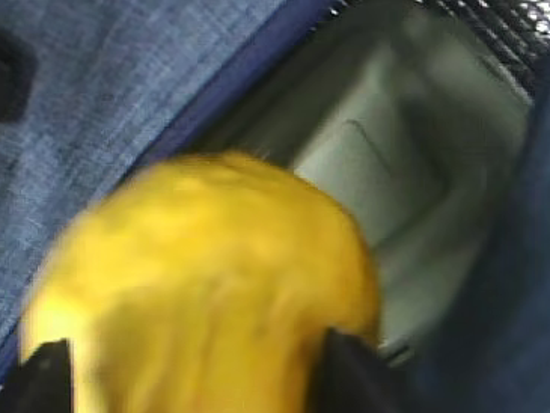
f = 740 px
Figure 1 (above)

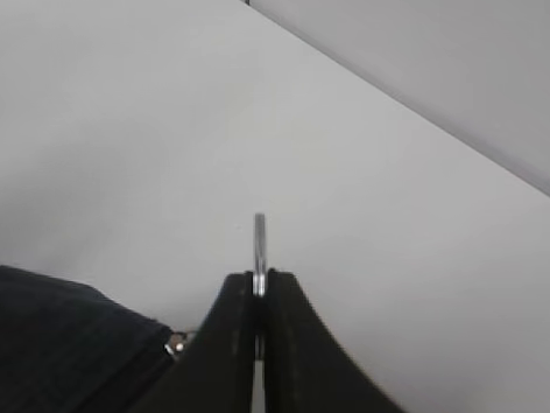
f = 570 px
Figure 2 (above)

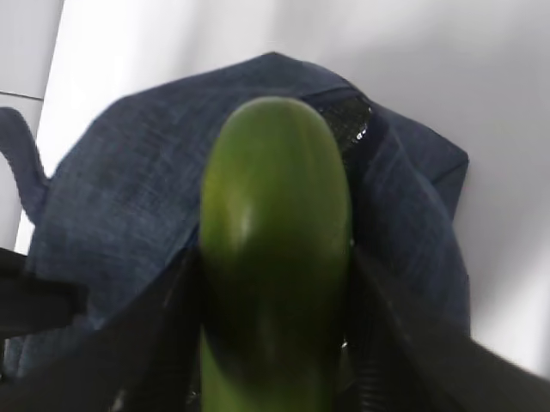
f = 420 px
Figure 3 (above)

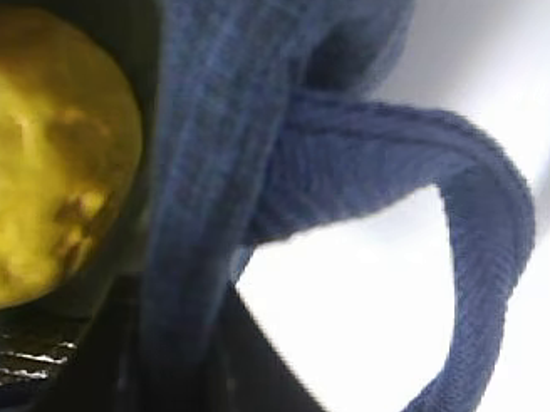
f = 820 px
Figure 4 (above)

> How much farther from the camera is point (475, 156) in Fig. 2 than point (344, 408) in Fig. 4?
9.0 centimetres
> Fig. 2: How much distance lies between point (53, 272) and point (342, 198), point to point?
About 17.8 centimetres
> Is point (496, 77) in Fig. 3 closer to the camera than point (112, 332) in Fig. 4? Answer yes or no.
No
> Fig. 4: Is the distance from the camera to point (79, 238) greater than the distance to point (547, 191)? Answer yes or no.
No
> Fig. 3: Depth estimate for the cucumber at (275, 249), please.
About 9.3 centimetres
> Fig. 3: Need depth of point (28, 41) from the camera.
About 56.9 centimetres
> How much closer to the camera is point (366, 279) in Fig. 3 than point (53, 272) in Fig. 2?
23.4 centimetres
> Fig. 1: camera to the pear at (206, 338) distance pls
About 10.7 centimetres
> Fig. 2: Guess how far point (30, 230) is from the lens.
About 34.6 centimetres
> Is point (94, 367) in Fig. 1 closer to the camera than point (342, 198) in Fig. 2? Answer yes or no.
Yes
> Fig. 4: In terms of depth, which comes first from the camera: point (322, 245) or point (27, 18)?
Point (27, 18)
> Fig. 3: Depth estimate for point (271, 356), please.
About 9.7 centimetres
